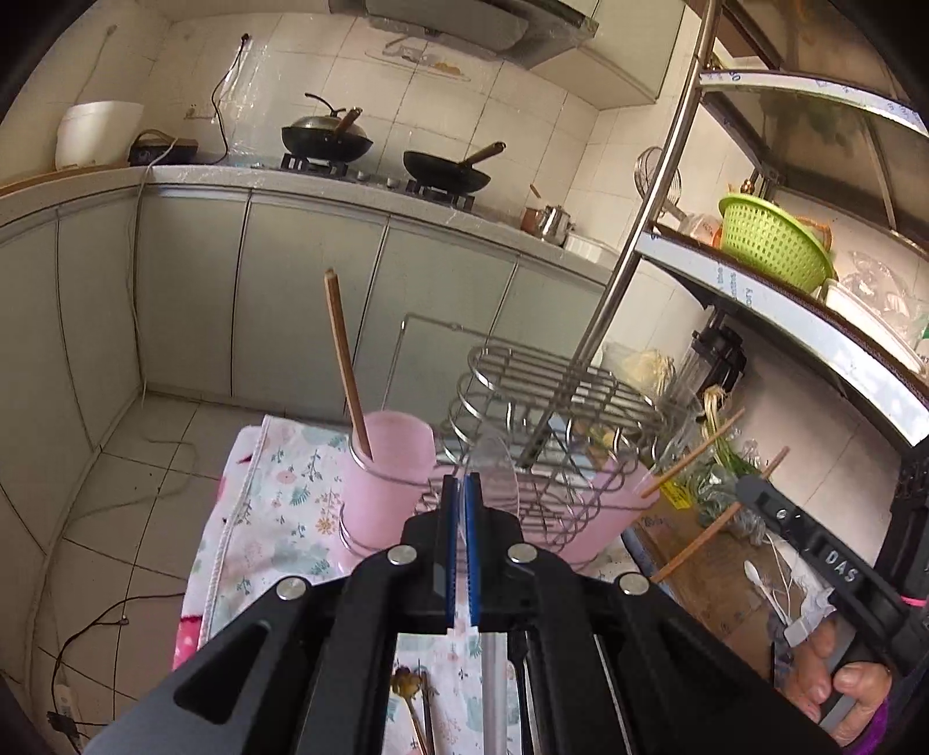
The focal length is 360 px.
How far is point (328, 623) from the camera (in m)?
0.064
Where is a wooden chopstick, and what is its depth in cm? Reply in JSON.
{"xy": [730, 512], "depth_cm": 17.3}
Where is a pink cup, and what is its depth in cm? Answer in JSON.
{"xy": [382, 493], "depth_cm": 23.3}
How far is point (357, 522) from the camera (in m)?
0.261
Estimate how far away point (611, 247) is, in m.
1.050
